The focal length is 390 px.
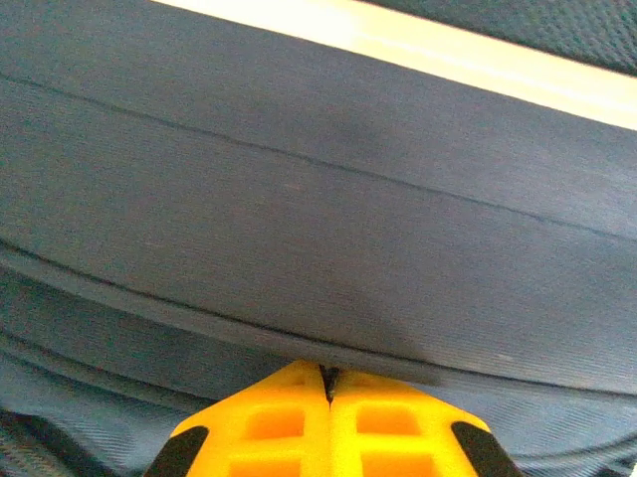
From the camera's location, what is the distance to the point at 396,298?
0.275 feet

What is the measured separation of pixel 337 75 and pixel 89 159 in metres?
0.053

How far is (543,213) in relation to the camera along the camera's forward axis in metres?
0.081

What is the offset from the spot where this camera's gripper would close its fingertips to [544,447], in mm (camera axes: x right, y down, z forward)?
(56, 20, 6)

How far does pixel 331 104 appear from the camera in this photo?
0.076 meters

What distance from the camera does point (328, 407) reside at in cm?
6.9

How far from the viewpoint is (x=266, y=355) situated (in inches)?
3.70

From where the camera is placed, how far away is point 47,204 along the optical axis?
0.264 ft

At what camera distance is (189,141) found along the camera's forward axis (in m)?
0.078

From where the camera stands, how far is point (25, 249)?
8.4 cm

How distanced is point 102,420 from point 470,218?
106 mm

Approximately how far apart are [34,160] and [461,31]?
0.088m

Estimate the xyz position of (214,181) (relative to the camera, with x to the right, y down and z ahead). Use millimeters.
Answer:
(-22, -12, 79)

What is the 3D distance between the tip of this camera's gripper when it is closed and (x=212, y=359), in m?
0.029

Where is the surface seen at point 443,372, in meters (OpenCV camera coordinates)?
(0.027, 0.030, 0.087)

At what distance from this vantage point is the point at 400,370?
86 millimetres

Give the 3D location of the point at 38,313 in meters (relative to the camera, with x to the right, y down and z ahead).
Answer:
(-0.069, 0.018, 0.093)

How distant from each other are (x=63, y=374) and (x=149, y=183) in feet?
0.181

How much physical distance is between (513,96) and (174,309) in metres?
0.082

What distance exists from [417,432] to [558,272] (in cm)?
4.8

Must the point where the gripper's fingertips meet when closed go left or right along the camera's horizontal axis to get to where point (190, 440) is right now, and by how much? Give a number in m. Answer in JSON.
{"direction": "left", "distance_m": 0.022}
